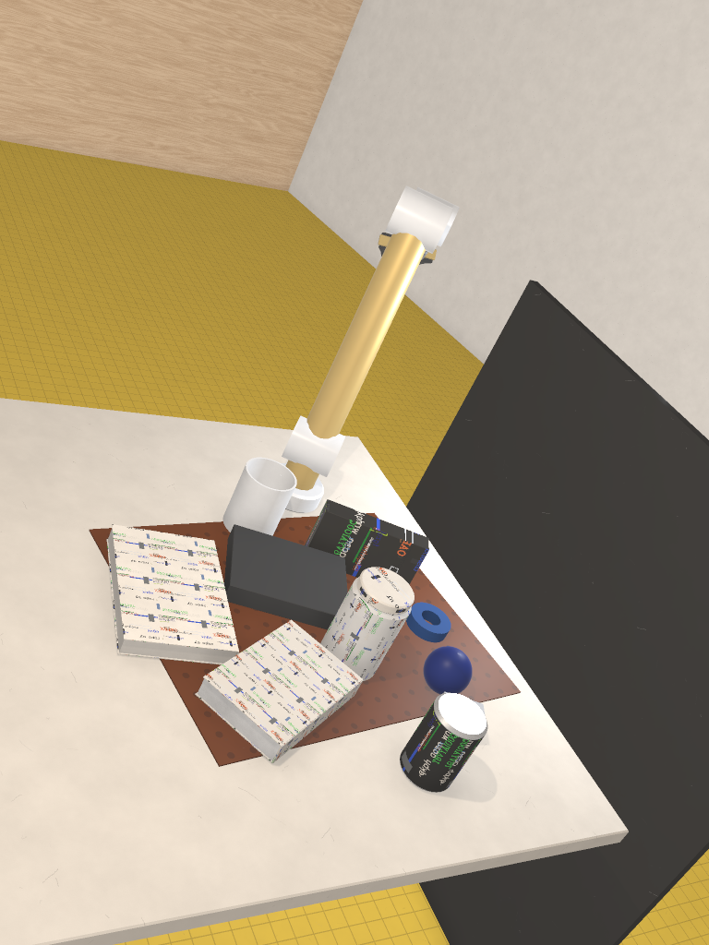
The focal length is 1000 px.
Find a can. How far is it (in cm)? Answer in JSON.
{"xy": [443, 742], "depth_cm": 121.8}
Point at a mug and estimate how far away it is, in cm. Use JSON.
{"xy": [258, 498], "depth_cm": 149.0}
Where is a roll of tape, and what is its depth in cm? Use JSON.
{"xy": [426, 628], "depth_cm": 150.5}
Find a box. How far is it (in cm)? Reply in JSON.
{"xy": [283, 578], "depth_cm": 144.3}
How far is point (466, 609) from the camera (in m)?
1.628
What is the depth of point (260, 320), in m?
3.987
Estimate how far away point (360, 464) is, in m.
1.875
